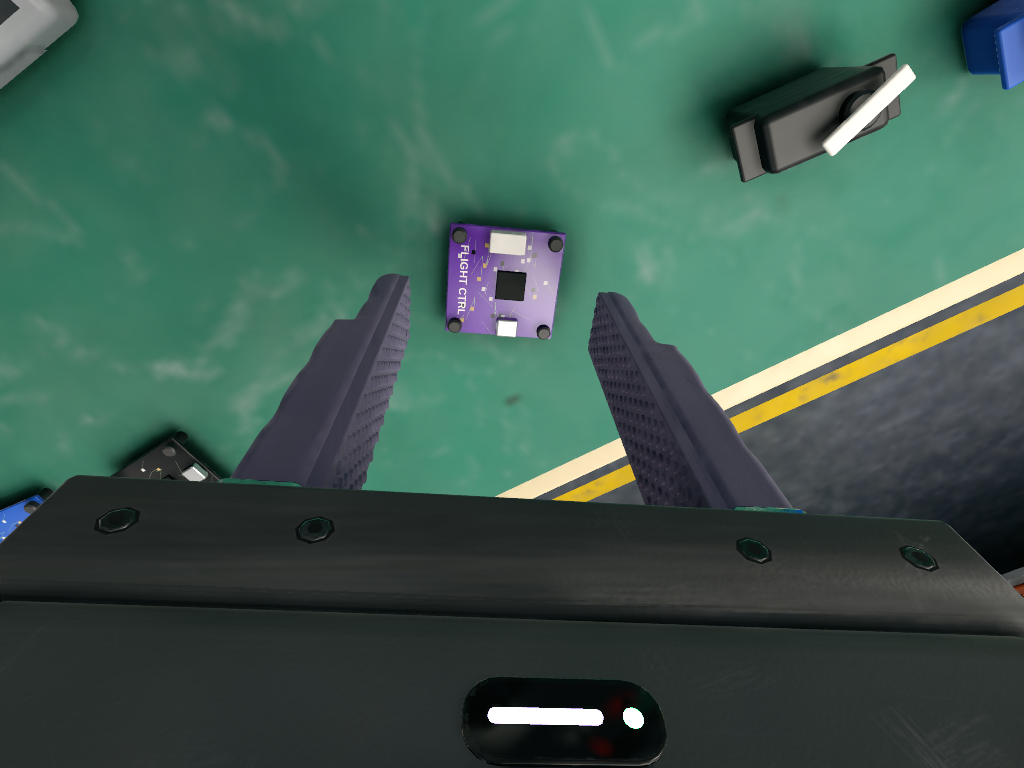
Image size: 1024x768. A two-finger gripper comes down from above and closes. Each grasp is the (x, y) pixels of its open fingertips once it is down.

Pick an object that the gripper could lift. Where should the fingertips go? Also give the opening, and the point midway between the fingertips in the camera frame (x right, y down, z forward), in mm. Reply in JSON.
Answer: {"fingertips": [[781, 54], [802, 173]], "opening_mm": 43, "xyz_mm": [101, -96, 199]}

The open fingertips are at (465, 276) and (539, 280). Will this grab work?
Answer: No

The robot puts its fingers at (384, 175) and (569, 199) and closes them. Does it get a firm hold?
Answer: No

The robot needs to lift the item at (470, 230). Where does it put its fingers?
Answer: [[421, 271], [583, 285]]

